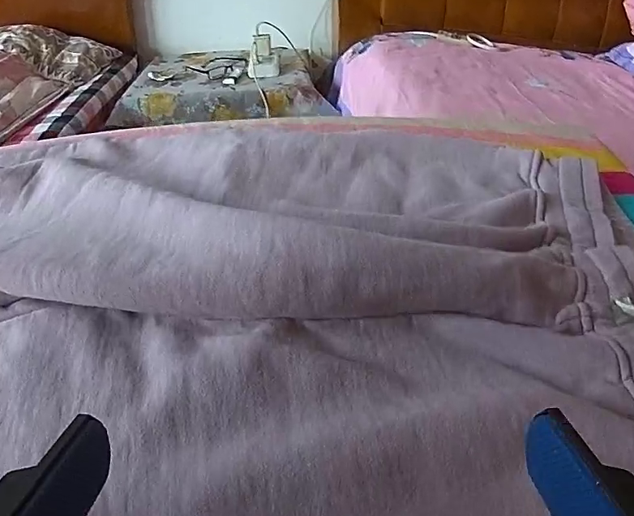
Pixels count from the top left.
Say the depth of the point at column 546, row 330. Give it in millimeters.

Close to 226 mm.

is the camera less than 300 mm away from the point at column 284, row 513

Yep.

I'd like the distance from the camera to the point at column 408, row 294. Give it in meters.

Roughly 0.241 m from the viewpoint.

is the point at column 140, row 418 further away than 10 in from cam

Nope.

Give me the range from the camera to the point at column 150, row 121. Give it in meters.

Roughly 1.133 m.

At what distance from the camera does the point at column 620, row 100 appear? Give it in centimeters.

Roughly 92.4 cm.

